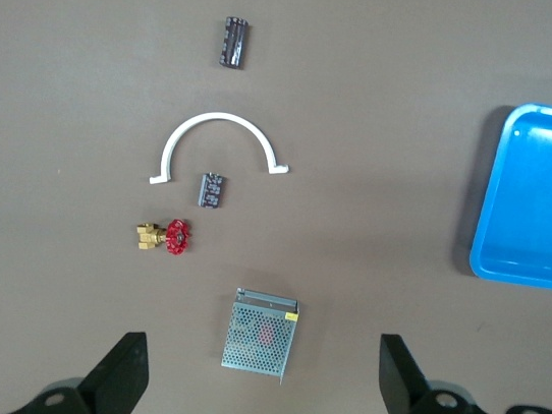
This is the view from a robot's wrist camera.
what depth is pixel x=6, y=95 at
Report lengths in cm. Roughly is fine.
57cm
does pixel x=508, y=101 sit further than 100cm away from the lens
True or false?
false
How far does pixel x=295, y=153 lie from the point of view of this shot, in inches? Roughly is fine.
23in
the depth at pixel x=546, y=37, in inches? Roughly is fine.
22in
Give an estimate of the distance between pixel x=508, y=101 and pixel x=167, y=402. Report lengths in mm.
720mm
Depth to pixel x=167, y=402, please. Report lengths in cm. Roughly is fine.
66cm
